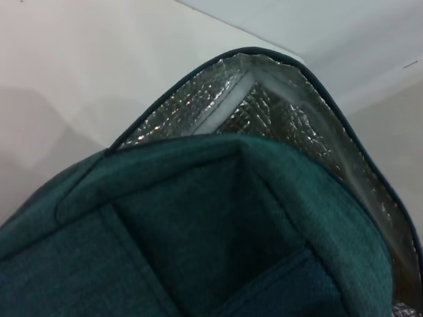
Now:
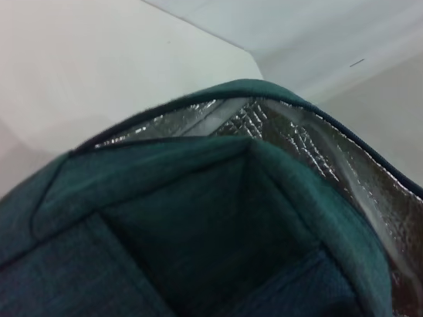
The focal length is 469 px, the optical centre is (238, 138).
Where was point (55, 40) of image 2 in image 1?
[126, 49]
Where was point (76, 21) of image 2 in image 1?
[143, 32]
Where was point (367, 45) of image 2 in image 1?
[417, 49]
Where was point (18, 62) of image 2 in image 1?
[96, 68]
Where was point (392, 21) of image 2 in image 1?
out of view
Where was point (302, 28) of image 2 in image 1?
[351, 33]
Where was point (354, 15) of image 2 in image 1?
[404, 20]
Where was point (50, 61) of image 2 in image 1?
[122, 67]
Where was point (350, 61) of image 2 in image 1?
[401, 64]
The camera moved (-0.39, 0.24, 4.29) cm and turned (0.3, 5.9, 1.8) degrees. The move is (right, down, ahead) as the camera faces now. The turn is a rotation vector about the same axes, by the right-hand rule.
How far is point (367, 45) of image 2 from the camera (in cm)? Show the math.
In image 1: (417, 49)
Lens distortion: small
With the camera's turn undone = (417, 49) rotated by (-0.3, -5.9, -1.8) degrees = (361, 50)
Shift in x = 361 − 367 = -6 px, too small to triangulate
Depth ≈ 107.7 cm
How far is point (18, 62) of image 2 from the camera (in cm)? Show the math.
In image 1: (96, 68)
Lens distortion: small
With the camera's turn undone = (96, 68) rotated by (-0.3, -5.9, -1.8) degrees = (39, 73)
Shift in x = 39 − 18 = 21 px
Pixels from centre = 39 − 238 = -199 px
Depth = (focal length × move right − pixels from centre × move ahead) ÷ shift = (469 × (-0.39) − (-199) × 4.29) ÷ 21 = (-182.91 − (-853.71)) ÷ 21 = 670.8 ÷ 21 = 31.9 cm
